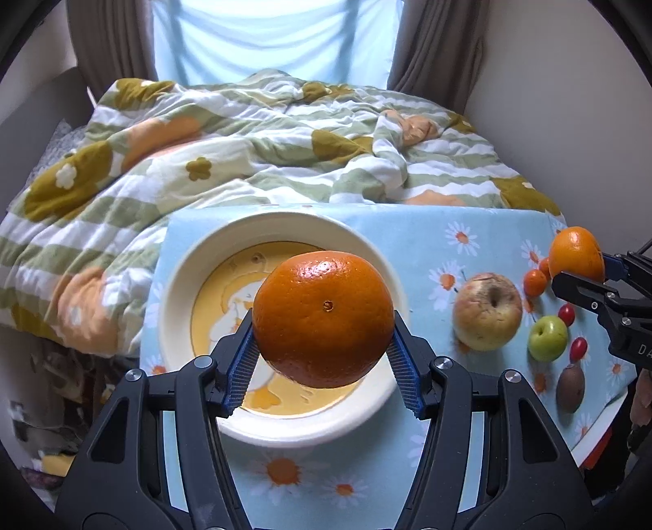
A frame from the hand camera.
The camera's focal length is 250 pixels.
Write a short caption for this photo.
Gripper holding an orange above a bowl
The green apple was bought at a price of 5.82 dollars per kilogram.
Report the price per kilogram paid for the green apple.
The green apple cost 5.82 dollars per kilogram.
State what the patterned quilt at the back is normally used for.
It is normally used to keep someone warm in bed.
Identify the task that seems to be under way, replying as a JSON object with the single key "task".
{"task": "moving an orange over a bowl with a gripper"}
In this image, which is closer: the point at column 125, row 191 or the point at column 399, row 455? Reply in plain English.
The nearer one is the point at column 399, row 455.
